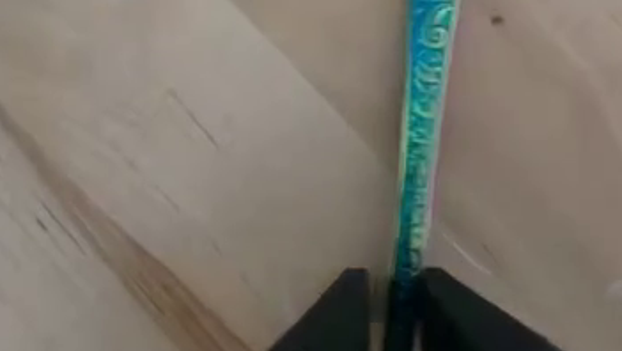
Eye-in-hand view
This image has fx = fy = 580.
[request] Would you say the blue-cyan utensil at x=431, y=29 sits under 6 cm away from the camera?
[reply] Nope
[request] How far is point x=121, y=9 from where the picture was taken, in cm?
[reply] 10.4 cm
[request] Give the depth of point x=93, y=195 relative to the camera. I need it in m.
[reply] 0.105 m
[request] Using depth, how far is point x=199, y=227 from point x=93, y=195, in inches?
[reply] 0.8 in
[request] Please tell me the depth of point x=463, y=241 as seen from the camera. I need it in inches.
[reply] 3.9 in
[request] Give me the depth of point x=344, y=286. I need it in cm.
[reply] 9.2 cm
